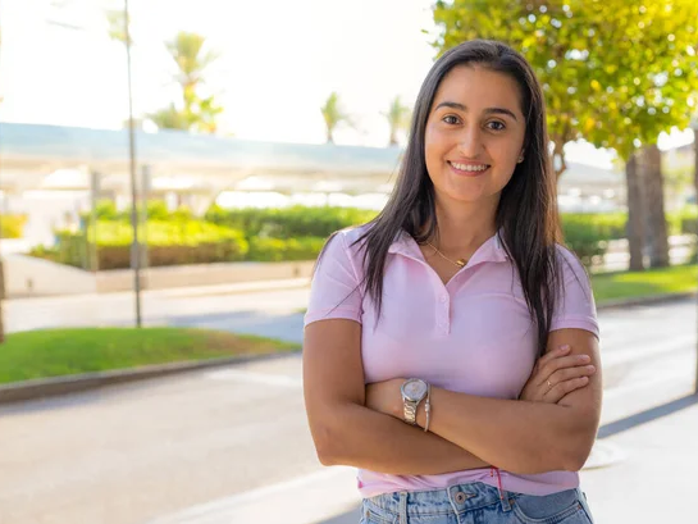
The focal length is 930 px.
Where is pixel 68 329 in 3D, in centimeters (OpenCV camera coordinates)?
(-384, 93, 1282)

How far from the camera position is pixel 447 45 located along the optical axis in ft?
23.4

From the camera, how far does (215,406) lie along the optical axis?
30.0ft

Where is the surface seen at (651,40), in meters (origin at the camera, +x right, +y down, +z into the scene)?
(2.23, -1.64, 6.86)

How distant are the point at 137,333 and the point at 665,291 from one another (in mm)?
11946

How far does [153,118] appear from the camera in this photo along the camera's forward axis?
5827 cm

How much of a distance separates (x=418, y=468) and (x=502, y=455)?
184 millimetres

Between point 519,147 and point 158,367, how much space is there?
939cm

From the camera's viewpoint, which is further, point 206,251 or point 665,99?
point 206,251

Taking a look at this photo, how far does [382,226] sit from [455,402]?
0.44m

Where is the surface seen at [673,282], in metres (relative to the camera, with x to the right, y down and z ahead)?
(7.39, 0.47, 21.20)

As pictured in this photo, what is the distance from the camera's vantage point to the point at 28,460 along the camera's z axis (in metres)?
7.16

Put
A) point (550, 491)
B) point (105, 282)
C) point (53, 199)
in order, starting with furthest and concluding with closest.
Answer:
1. point (53, 199)
2. point (105, 282)
3. point (550, 491)

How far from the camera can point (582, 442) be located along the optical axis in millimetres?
2113

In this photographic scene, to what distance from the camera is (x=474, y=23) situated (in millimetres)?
7039

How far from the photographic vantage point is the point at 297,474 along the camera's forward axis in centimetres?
662

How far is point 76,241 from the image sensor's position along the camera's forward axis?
24.6 m

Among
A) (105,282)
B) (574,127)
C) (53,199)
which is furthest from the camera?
(53,199)

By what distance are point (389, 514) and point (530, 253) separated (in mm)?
662

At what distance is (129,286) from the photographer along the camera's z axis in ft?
78.4

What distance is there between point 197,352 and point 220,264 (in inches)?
583

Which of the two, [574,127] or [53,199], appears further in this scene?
[53,199]

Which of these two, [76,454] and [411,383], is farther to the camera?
[76,454]
